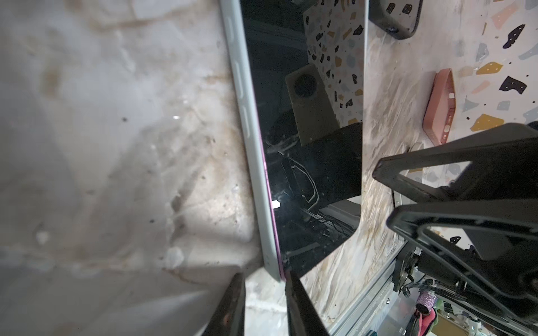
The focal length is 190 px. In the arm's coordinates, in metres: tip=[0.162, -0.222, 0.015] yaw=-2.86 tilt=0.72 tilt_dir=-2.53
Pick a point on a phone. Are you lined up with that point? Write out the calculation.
Phone: at (298, 65)
Going straight down, the gripper lands at: (252, 275)
Error right in the image: about 0.021 m
Error up in the image: about 0.096 m
Image right, in the arm's axes = (cos(yaw), sin(yaw)) = (cos(-2.86), sin(-2.86)) = (-0.961, -0.278)
Image up, in the arm's axes = (-sin(yaw), cos(yaw)) = (0.278, -0.961)
Move = error right * image right + error up * image up = 0.021 * (-0.961, -0.278) + 0.096 * (0.278, -0.961) = (0.007, -0.098) m
New position = tip + move = (0.162, -0.222) + (0.007, -0.098) = (0.169, -0.320) m
Distance to move = sqrt(0.007^2 + (-0.098)^2) = 0.098 m
Lined up (within 0.02 m)? 0.098 >= 0.02, so no
